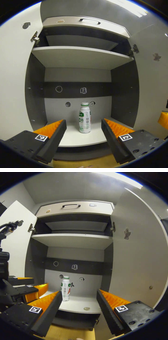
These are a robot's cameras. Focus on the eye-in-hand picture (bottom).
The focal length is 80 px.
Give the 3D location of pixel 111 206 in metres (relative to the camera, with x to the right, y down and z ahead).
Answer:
(0.183, -0.361, 0.355)

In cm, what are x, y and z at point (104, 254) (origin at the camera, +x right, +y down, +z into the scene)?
(16.0, -1.4, 55.9)

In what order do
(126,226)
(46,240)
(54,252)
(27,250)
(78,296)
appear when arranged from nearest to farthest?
(126,226) < (27,250) < (46,240) < (78,296) < (54,252)

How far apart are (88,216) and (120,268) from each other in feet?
1.18

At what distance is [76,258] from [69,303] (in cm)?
37.1

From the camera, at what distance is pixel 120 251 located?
256 mm

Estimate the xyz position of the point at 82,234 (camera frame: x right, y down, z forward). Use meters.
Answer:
(-0.006, -0.122, 0.358)

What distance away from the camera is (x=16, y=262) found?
9.99 inches

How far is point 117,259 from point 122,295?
0.15 metres

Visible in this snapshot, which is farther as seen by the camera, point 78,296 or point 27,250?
point 78,296

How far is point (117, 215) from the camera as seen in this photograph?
256mm

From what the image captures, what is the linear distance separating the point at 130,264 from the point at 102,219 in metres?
0.36

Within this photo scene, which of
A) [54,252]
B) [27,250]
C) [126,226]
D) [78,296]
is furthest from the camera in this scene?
[54,252]

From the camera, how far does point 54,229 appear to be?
619mm

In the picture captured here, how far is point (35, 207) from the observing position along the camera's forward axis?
956 mm

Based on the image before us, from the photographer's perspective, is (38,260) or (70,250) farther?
(70,250)

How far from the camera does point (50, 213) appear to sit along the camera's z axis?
36.0 cm

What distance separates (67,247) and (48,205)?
42.5 cm

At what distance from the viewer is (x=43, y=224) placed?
0.47 meters

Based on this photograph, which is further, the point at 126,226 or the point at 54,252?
the point at 54,252

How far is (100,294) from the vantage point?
0.12m

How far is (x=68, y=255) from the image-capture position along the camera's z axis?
578mm

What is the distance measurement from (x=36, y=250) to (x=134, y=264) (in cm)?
53.9
